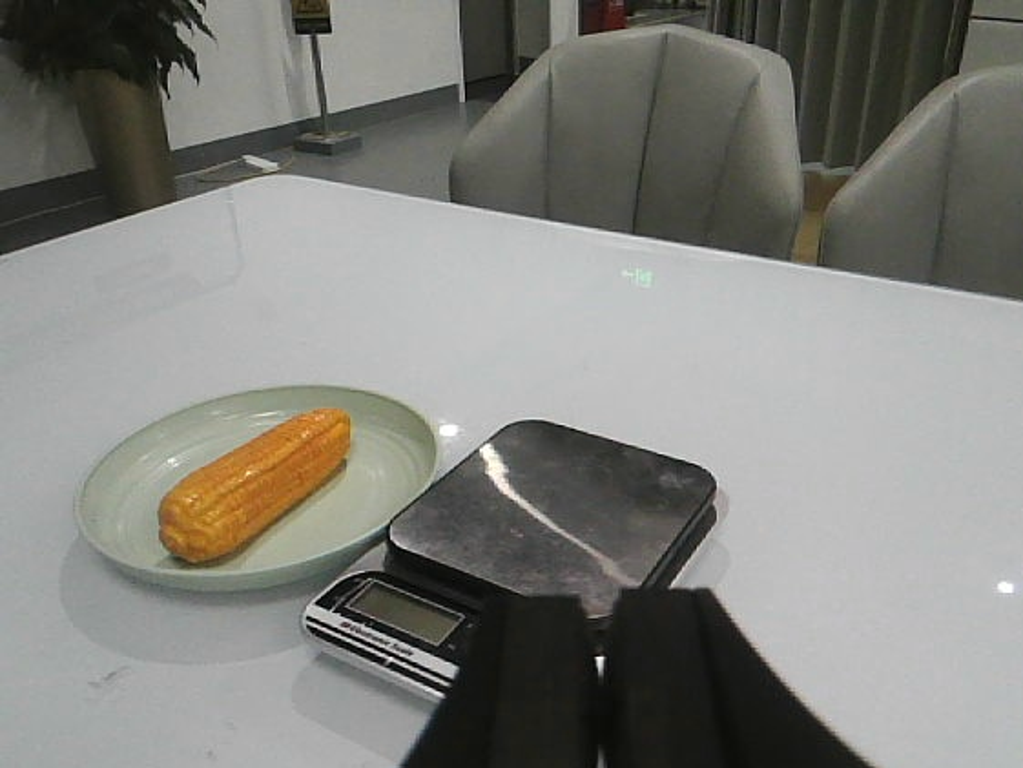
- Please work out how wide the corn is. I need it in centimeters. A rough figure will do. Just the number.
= 4
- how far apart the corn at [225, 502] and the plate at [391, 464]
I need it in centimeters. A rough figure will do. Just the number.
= 11
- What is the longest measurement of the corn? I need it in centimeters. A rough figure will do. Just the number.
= 13
